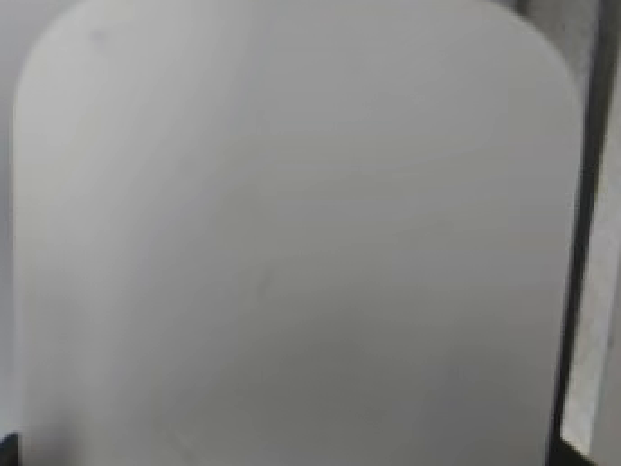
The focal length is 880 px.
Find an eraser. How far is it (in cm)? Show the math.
Pixel: (287, 355)
Endpoints: (20, 376), (555, 376)
Apparent size = 555 - 20 = 535 px
Physical size ≈ 5.9 cm
Distance = focal length × physical size / apparent size = 880 × 5.9 / 535 = 9.7 cm
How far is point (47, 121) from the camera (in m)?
0.091
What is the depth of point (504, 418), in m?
0.098
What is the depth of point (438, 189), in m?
0.092
